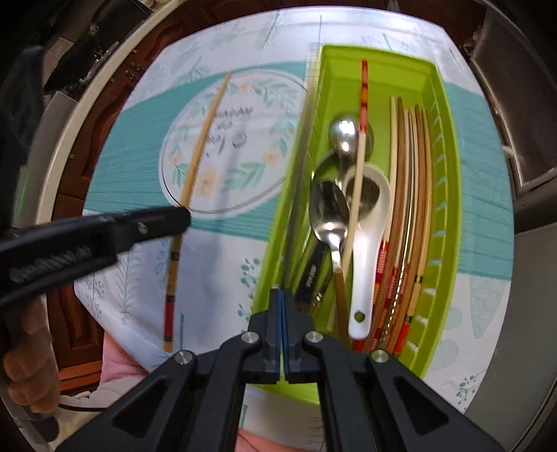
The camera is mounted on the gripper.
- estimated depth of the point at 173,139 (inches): 9.2
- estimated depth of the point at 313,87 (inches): 5.4
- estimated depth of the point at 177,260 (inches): 5.2
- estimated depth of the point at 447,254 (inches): 4.2
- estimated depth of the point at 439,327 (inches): 3.6
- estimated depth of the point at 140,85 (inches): 12.3
